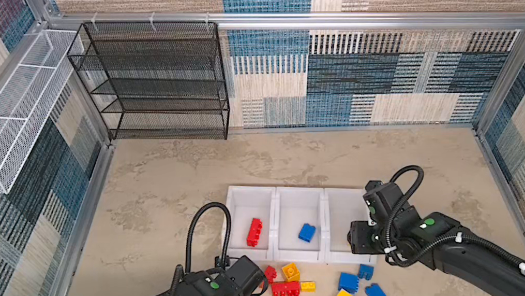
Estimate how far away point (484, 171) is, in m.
1.124
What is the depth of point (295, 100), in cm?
118.8
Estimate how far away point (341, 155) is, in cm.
117.2
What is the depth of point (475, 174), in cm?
112.1
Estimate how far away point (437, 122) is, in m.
1.265
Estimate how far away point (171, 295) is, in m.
0.556
